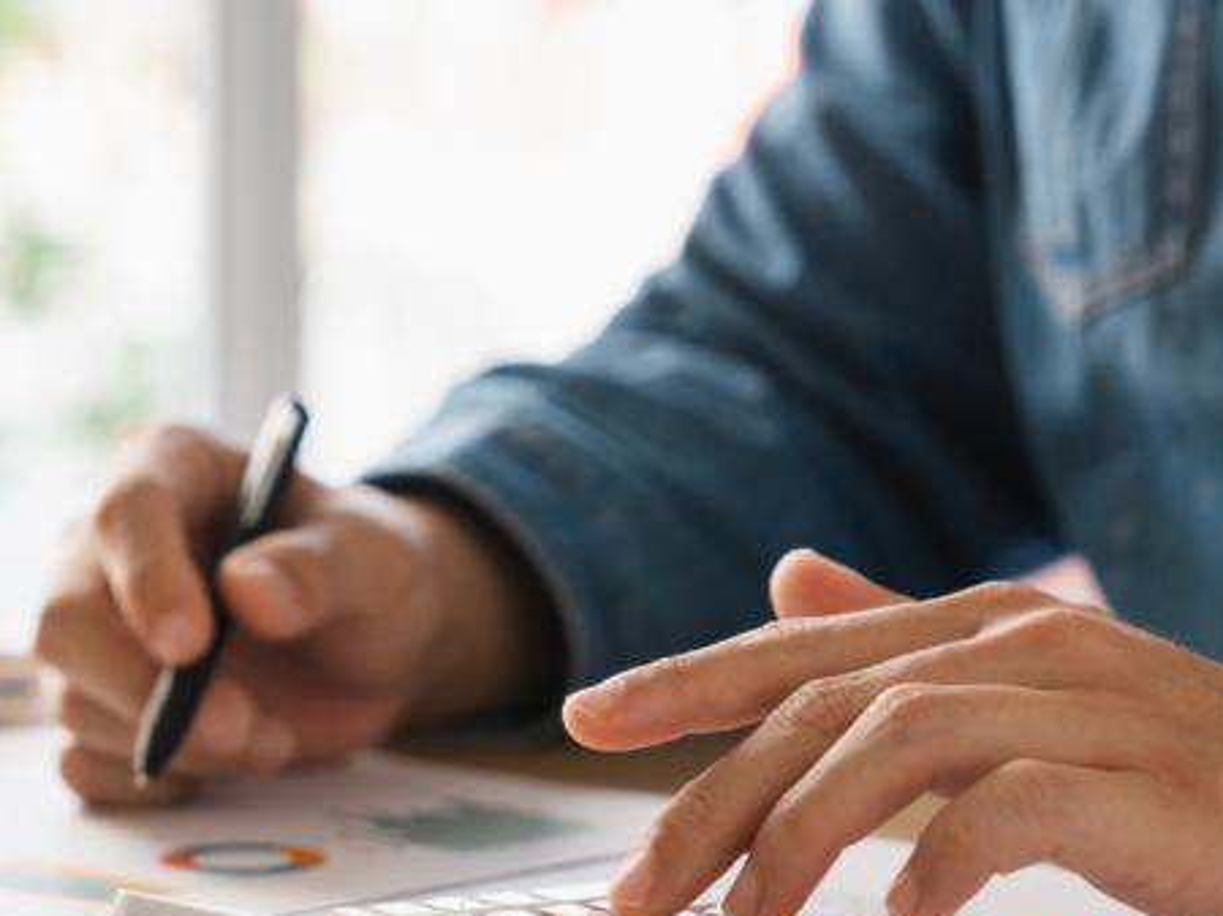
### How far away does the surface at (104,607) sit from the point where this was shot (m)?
0.824 m

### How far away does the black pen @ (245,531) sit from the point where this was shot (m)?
0.832 m

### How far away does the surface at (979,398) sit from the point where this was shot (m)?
1.073 m

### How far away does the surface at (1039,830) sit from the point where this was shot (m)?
0.588 m

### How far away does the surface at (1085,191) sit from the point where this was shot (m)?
0.981 m

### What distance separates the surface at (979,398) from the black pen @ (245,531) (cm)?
34.5 cm

